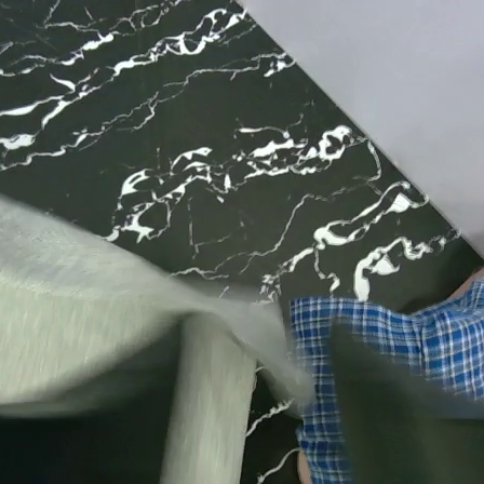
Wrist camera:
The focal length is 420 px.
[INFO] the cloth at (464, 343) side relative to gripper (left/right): Right.
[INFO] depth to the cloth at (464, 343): 15.7 centimeters.
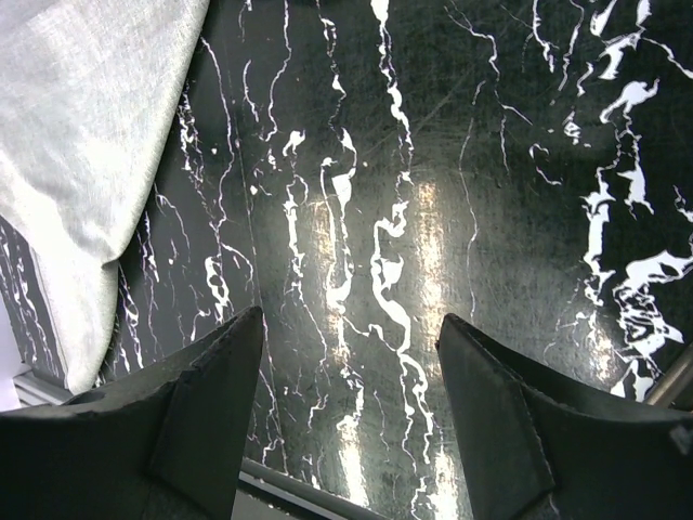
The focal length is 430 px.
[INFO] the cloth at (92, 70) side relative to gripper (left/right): Left.
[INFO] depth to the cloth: 38.8 centimeters.
